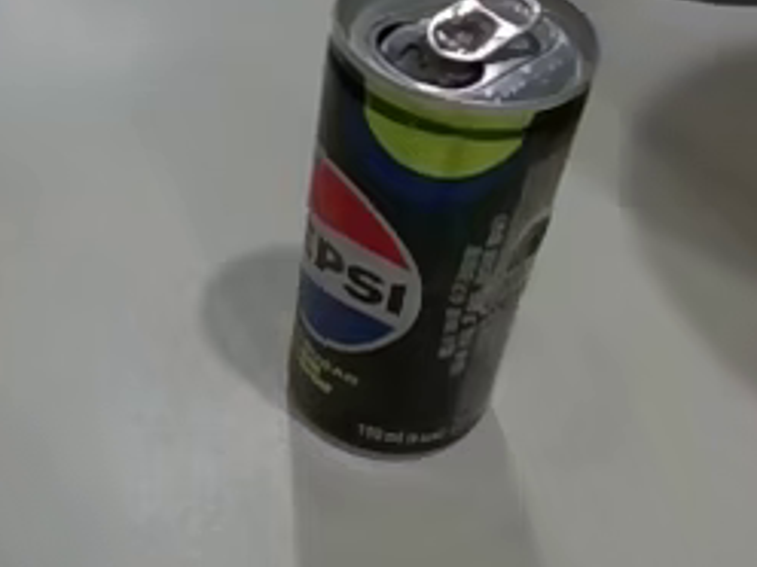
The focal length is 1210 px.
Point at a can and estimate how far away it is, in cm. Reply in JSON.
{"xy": [447, 129], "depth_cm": 21.6}
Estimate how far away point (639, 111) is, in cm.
39.4
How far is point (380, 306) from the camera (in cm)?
25.1
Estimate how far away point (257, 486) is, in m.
0.280
